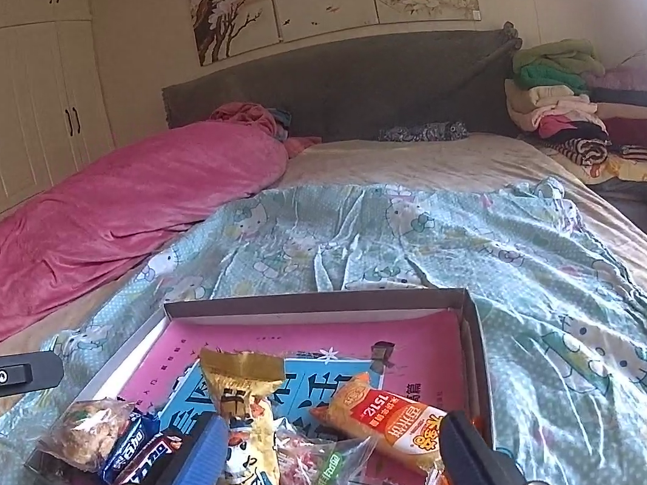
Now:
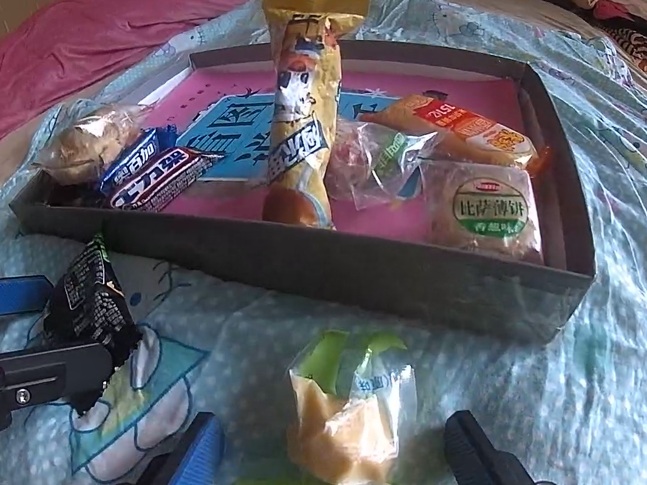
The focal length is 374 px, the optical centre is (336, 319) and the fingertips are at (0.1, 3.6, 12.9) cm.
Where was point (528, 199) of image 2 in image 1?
out of view
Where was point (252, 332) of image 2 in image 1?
out of view
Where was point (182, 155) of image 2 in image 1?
[166, 450]
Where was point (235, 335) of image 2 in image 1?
out of view
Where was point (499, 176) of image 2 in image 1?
out of view
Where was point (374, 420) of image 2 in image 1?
out of view
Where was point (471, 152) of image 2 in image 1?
[398, 457]
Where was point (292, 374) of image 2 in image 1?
out of view
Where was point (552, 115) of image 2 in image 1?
[482, 362]
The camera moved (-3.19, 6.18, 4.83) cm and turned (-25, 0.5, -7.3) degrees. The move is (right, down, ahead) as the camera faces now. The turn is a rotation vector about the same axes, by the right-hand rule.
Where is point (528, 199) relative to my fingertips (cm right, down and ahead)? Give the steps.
Match in image 1: out of view, so can't triangulate
Depth by eye ~ 11.0 cm
Right of the camera ~ 6.6 cm
Down from the camera ~ -4.1 cm
Offset = (right, down, depth) - fingertips = (6.6, -4.1, 11.0) - (0.1, 3.6, 12.9) = (6.5, -7.7, -1.9) cm
If I closed now, would that point be between the fingertips? no
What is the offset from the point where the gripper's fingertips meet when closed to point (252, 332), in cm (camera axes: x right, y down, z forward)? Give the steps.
Match in image 1: out of view, so can't triangulate
Depth by eye ~ 13.0 cm
Right of the camera = (x - centre x) * depth / focal length = (252 - 336) * 13.0 / 374 = -2.9 cm
Down from the camera = (y - centre y) * depth / focal length = (332 - 319) * 13.0 / 374 = 0.5 cm
Offset = (right, down, depth) - fingertips = (-2.9, 0.5, 13.0) - (0.1, 3.6, 12.9) = (-3.0, -3.1, 0.1) cm
If I closed now, would that point be between the fingertips? no
